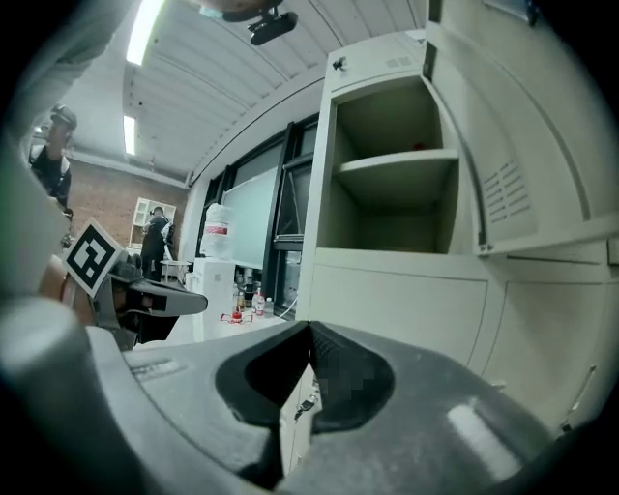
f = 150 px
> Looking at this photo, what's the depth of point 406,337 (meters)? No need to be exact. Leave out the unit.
0.16
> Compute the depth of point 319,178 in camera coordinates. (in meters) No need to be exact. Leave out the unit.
0.28
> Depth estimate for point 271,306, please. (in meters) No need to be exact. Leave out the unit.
1.24
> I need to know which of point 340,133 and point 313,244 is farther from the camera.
point 340,133
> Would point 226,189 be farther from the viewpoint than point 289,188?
Yes.
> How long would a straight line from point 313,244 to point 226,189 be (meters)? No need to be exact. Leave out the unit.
3.05
